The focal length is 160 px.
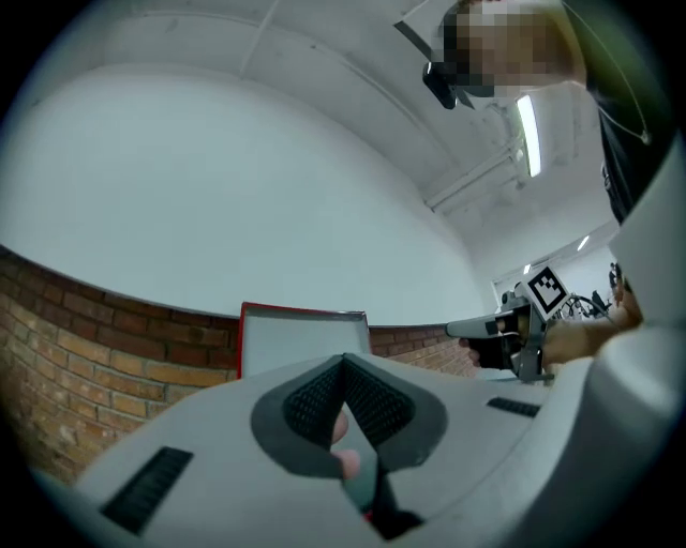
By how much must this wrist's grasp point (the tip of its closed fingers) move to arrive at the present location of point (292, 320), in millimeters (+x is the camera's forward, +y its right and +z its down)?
(277, -137, 63)

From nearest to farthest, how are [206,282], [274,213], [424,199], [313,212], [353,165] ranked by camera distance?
[206,282], [274,213], [313,212], [353,165], [424,199]

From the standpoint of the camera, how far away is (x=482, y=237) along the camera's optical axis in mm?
2556

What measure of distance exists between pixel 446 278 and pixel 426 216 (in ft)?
2.244

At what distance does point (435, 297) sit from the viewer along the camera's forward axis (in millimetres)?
984

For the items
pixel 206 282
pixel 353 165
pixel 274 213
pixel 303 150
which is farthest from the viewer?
pixel 353 165

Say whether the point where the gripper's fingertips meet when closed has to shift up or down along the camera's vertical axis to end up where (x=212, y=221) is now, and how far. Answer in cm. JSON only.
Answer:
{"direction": "up", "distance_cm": 19.4}

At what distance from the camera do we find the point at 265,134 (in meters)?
0.567

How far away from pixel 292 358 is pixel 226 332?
21.5cm

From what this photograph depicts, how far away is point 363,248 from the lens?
680mm

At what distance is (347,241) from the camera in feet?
2.075

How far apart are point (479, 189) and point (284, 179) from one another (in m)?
2.762

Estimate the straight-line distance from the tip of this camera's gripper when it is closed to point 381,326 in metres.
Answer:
0.531

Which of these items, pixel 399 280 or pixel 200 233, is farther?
pixel 399 280

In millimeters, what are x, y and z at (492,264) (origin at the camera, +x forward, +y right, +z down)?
(2338, 2722, -171)

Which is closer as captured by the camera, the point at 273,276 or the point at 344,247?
the point at 273,276

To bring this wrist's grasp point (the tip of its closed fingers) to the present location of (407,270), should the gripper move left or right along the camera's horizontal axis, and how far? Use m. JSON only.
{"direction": "right", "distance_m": 0.348}

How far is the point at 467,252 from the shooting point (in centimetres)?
263.1

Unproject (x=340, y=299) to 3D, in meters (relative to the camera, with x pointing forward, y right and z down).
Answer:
(0.511, -0.010, 0.080)

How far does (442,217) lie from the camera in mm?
2066

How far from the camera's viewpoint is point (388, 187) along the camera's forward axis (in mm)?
1147

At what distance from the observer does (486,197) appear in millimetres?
1968

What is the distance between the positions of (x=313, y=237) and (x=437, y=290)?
3.102 ft

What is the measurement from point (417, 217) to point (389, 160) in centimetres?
81.4

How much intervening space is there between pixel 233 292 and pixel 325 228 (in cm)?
37.8

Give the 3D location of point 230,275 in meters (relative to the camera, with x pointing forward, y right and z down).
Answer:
(0.341, -0.268, 0.003)

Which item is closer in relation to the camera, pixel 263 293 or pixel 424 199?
pixel 263 293
